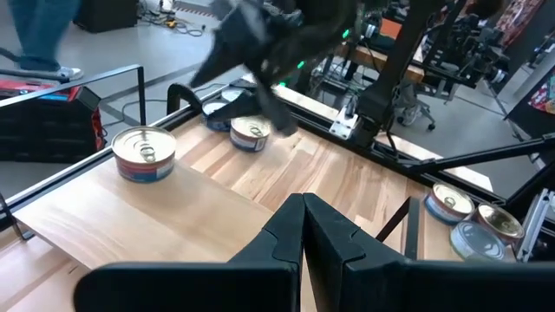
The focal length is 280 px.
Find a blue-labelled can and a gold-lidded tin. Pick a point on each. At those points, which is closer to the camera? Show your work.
Blue-labelled can: at (251, 128), depth ≈ 59.7 cm
Gold-lidded tin: at (143, 144), depth ≈ 41.6 cm
Comparison: 41.6 < 59.7
Closer to the camera: gold-lidded tin
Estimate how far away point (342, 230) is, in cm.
7.3
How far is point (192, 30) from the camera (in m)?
3.55
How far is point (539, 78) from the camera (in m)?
3.51
